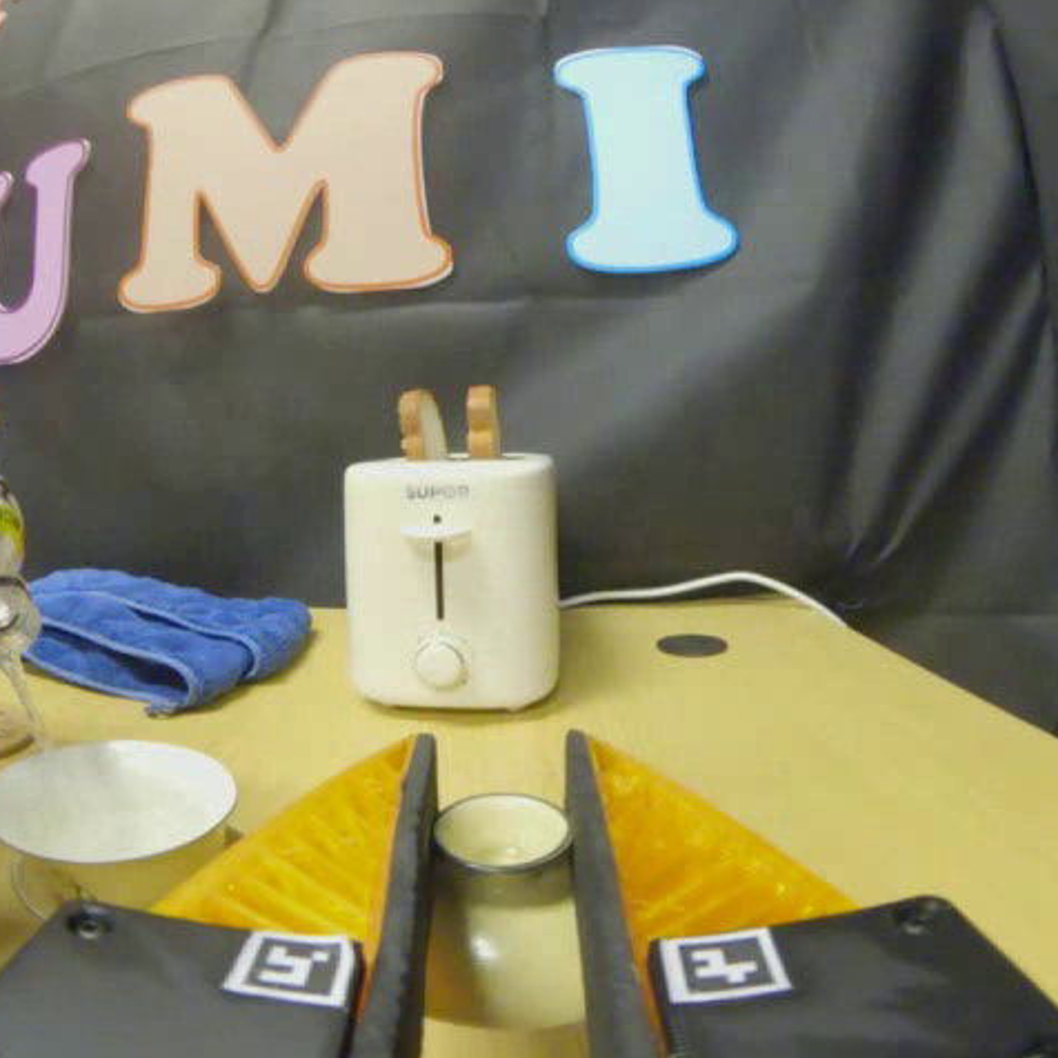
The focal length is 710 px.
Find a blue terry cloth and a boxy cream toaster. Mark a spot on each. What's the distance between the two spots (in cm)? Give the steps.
Blue terry cloth: pixel (145, 641), depth ≈ 42.1 cm
Boxy cream toaster: pixel (443, 512), depth ≈ 40.0 cm
Difference in the image plane ≈ 23.3 cm
Depth difference = 42.1 − 40.0 = 2.1 cm
Total distance = √(difference in the image plane² + depth difference²) = √(23.3² + 2.1²) = 23.4 cm
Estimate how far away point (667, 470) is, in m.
0.658
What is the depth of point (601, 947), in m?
0.069
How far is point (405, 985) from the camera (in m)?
0.062
